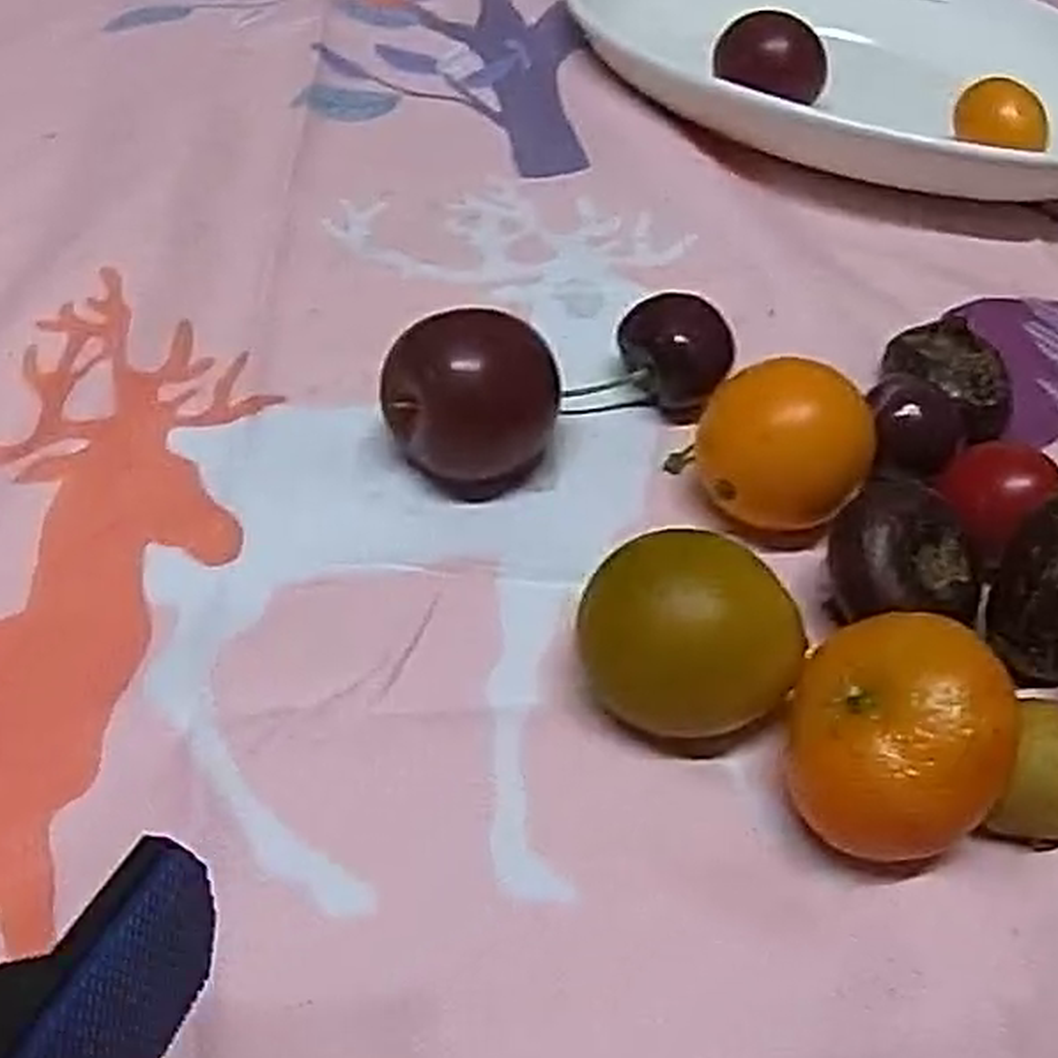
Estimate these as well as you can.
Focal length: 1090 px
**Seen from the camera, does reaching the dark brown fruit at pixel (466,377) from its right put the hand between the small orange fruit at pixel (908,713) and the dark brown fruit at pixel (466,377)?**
yes

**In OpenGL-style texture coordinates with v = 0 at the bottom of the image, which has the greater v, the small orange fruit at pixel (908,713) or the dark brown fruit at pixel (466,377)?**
the dark brown fruit

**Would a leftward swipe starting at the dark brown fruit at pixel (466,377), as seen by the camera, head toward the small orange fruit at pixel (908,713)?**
no

